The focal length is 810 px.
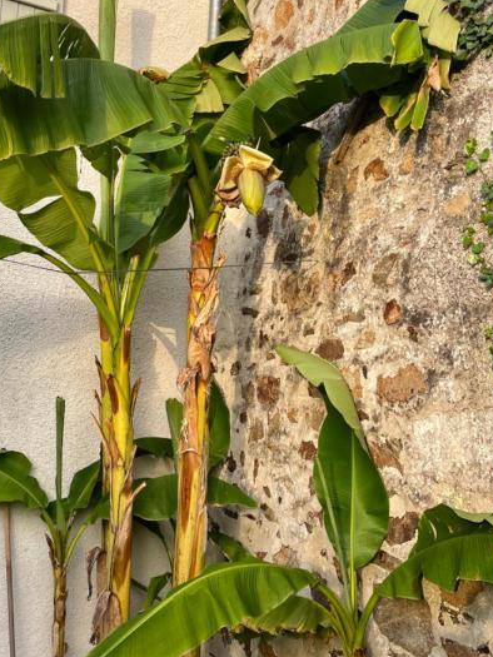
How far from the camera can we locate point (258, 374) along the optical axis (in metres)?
4.69

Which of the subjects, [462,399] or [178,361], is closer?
[462,399]

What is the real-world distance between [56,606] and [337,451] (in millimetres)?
2019

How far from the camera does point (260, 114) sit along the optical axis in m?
3.52

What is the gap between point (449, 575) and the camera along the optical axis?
2807 millimetres

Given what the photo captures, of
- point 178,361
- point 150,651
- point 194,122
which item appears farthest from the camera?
point 178,361

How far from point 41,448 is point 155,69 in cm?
223

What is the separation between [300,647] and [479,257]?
209cm

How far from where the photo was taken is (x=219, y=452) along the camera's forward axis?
14.9 feet

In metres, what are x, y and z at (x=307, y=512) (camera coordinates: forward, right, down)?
(4.05, 0.29, 0.89)

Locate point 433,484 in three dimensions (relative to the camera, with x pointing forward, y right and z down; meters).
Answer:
(3.23, 0.72, 0.60)

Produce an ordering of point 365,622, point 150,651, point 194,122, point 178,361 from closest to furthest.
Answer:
point 150,651 < point 365,622 < point 194,122 < point 178,361

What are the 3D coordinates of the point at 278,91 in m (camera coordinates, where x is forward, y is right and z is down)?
(3.41, 0.14, -1.02)

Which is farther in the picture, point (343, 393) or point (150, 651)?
point (343, 393)

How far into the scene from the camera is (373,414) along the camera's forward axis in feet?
11.8

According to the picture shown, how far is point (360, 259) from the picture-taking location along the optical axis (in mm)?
3825

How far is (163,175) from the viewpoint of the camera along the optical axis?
3.65 metres

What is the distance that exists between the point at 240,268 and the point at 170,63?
154 centimetres

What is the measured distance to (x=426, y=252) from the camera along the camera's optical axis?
11.2 feet

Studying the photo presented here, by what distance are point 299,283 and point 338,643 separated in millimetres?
1748

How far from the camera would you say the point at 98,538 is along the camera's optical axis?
4790mm

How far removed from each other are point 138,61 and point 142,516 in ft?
9.51
